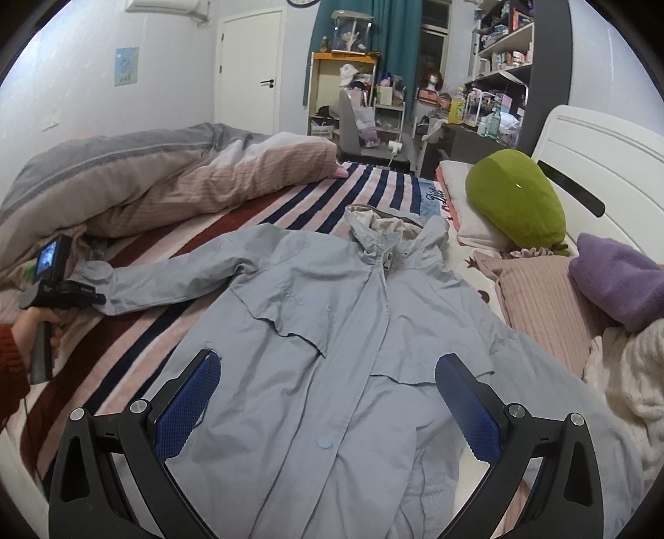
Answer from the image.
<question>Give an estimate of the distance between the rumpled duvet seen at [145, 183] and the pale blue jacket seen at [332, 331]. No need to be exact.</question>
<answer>51 cm.</answer>
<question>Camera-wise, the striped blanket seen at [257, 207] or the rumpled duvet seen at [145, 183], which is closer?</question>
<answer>The rumpled duvet.</answer>
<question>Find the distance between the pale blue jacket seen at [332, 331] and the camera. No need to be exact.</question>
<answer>36 cm.</answer>
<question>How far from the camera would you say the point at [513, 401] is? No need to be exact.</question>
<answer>25 cm.</answer>
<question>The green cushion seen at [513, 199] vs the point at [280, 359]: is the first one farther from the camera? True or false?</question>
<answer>True.</answer>
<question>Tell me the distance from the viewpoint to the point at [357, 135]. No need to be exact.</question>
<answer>145 cm.</answer>
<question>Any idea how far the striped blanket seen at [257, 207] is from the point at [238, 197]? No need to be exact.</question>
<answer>6 cm.</answer>
